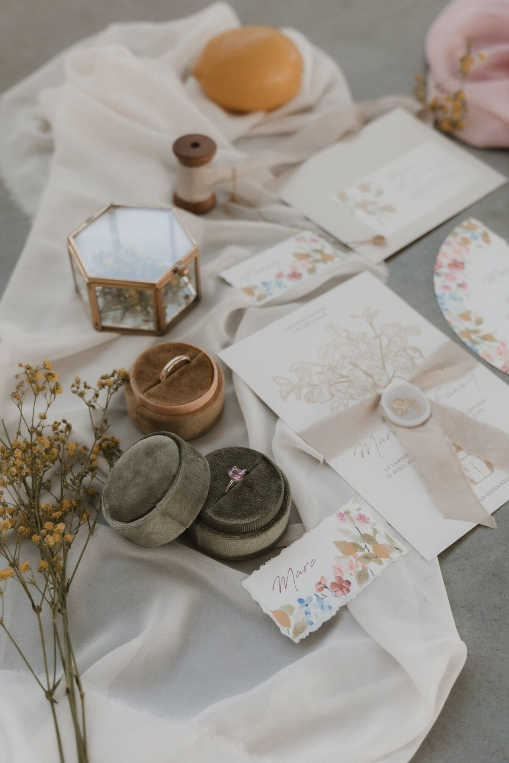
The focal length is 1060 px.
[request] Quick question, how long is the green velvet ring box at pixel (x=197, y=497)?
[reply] Around 3.8 in.
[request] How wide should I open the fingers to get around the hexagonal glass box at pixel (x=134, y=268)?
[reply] Around 3.2 in.
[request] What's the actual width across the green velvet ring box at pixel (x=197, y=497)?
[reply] Around 1.8 in.
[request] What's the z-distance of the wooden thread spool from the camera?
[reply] Around 27.3 in.
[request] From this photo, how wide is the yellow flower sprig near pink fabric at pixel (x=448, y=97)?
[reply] Around 1.7 in.
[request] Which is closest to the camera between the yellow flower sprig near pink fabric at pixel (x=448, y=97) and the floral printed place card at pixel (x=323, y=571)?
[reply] The floral printed place card.
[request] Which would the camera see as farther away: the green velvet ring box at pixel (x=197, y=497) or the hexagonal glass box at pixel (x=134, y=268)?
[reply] The hexagonal glass box.
